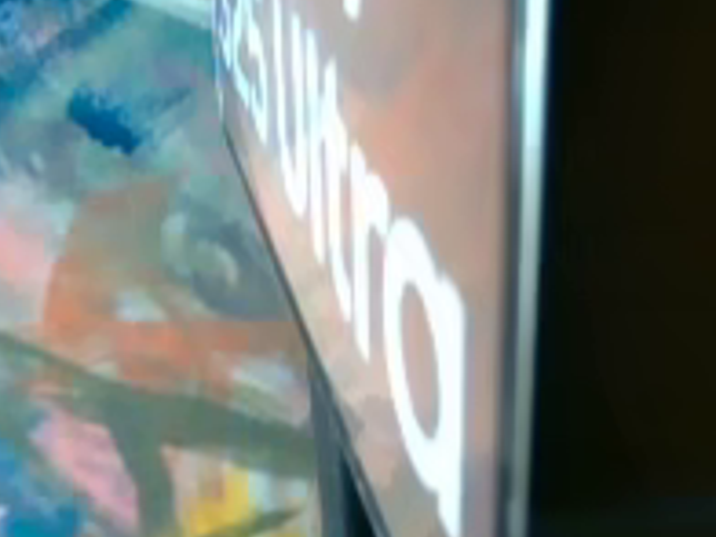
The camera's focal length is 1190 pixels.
deeper object, the spot at pixel (x=283, y=527) vs the spot at pixel (x=71, y=242)	spot at pixel (x=283, y=527)
the spot at pixel (x=151, y=367) camera range (centimetres)	112.5
less depth (the spot at pixel (x=31, y=520) vs the spot at pixel (x=16, y=96))	spot at pixel (x=16, y=96)
sensor-to-spot at pixel (x=217, y=381) distance (centimetres)	112.5
distance between the spot at pixel (x=151, y=367) and the spot at pixel (x=283, y=527) (centimetres)	25.8
